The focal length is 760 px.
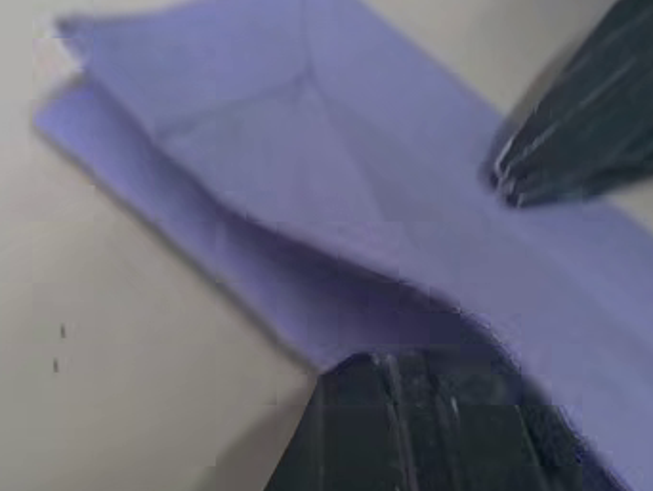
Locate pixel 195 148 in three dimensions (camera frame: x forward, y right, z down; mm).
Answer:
(113, -19, -14)

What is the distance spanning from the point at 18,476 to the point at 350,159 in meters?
0.07

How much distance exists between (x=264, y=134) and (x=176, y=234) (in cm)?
2.3

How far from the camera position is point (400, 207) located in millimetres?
119

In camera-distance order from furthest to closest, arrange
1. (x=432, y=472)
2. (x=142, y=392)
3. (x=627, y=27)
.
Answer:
(x=627, y=27) > (x=142, y=392) > (x=432, y=472)

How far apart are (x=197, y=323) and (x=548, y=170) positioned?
0.06 metres

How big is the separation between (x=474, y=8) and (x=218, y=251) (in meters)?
0.09

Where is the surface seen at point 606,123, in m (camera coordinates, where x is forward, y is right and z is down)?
(0.125, 0.046, -0.020)

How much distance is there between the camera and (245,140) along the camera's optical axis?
11.8 centimetres

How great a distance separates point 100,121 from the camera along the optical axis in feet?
0.37

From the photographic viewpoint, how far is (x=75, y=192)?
108 mm

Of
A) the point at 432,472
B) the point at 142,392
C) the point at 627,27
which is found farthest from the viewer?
the point at 627,27

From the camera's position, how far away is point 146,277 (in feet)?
0.34

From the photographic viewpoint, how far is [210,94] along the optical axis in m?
0.12

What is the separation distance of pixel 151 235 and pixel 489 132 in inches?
2.58

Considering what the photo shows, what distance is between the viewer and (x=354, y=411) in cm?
6.7

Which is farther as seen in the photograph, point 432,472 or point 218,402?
point 218,402

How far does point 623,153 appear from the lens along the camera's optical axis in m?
0.12

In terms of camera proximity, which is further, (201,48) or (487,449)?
(201,48)

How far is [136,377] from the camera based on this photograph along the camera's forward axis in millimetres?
96

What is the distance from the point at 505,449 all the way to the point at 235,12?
9.7cm

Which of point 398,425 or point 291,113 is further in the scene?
point 291,113

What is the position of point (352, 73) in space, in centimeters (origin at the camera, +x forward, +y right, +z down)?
(13.7, 0.5, -3.0)
